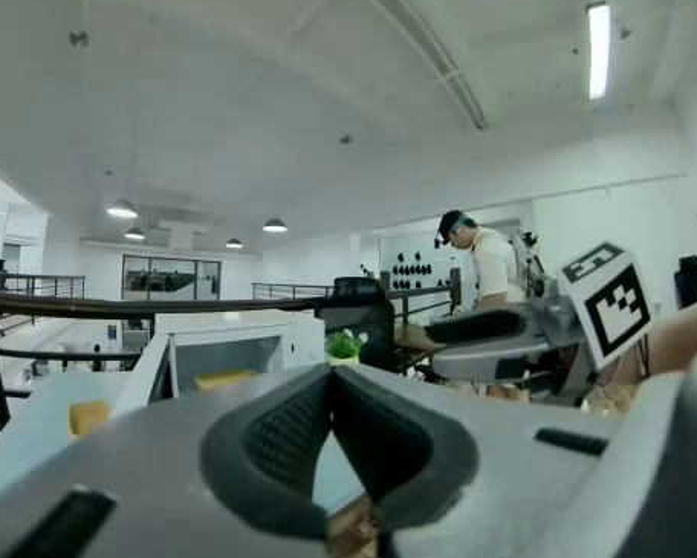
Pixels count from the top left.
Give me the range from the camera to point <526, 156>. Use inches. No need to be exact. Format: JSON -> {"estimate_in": 107}
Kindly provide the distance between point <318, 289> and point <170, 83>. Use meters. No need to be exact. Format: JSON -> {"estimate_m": 5.20}
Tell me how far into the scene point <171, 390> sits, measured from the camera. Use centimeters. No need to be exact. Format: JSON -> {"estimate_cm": 41}
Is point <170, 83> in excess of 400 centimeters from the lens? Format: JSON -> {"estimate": false}
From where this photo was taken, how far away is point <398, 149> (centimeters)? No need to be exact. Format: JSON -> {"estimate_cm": 402}
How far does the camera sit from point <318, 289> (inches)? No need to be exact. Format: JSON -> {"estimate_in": 236}
